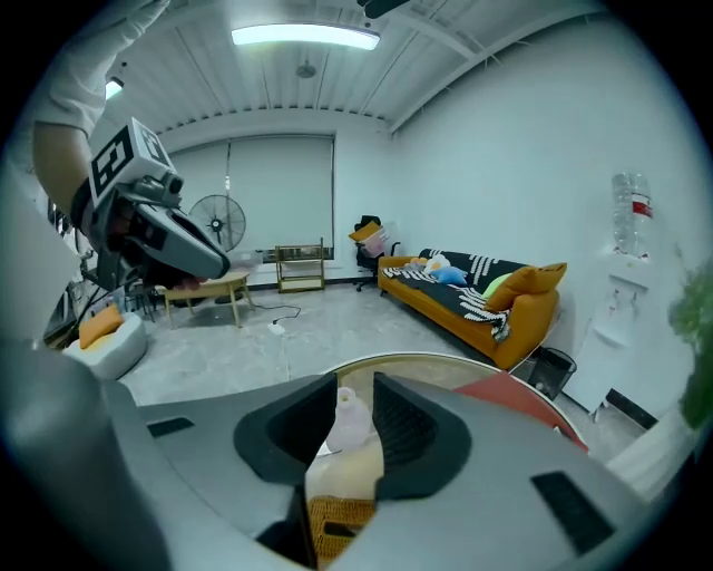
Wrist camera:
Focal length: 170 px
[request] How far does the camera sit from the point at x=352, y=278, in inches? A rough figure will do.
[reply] approximately 113 in
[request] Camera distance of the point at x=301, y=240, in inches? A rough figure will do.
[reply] approximately 103 in
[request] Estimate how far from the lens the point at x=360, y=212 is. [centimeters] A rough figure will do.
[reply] approximately 262 cm
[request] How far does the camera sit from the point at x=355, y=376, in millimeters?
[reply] approximately 373 mm
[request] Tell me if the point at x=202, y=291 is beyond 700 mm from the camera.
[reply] yes
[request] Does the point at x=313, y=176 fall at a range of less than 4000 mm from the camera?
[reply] yes
